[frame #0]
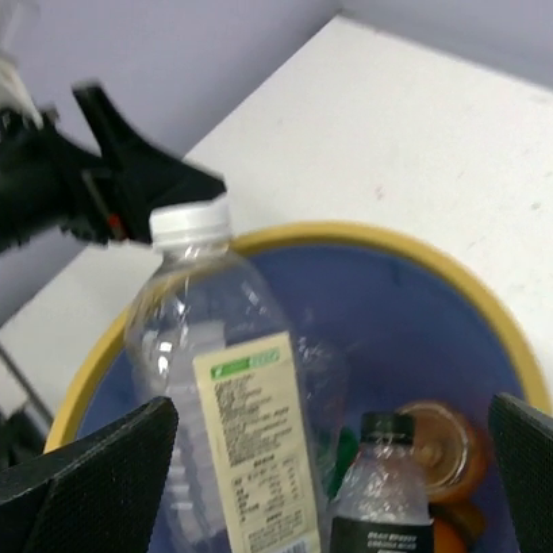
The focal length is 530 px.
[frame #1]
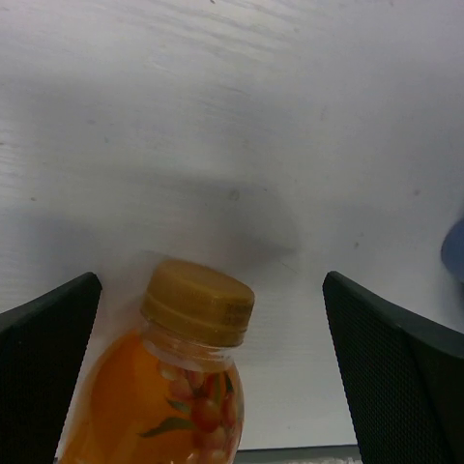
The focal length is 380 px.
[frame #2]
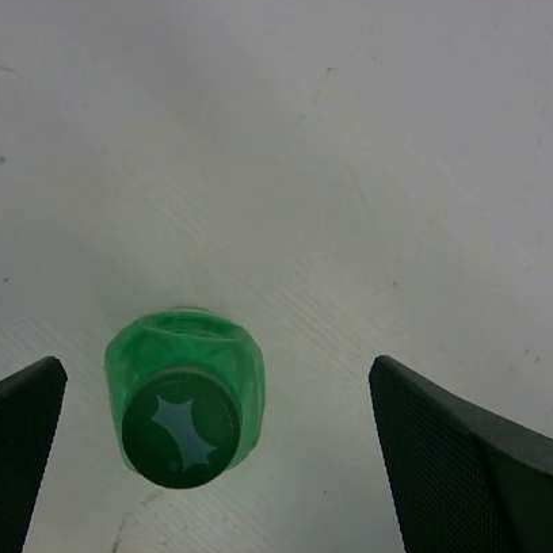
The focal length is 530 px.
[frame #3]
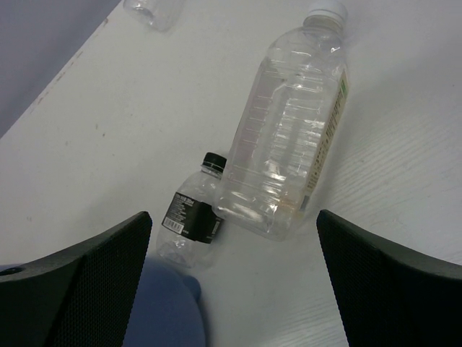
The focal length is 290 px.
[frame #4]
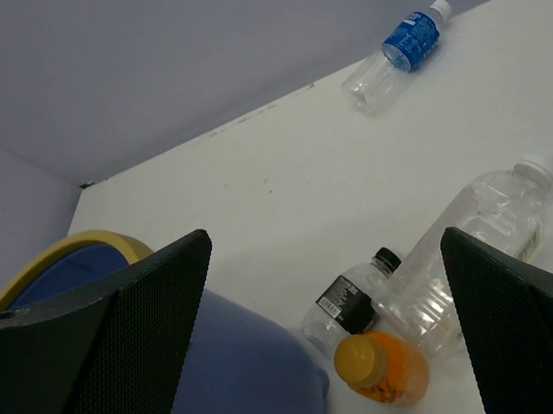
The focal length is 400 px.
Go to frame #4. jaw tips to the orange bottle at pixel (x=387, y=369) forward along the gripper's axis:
9 millimeters
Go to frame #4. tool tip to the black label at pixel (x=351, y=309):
299 millimeters
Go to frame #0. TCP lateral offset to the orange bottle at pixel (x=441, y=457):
Right by 67 millimeters
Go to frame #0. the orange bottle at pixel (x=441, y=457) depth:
332 millimeters
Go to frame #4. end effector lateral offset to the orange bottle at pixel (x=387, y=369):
Right by 51 millimeters
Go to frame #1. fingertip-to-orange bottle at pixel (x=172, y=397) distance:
40 millimeters
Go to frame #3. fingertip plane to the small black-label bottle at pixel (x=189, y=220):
81 millimeters
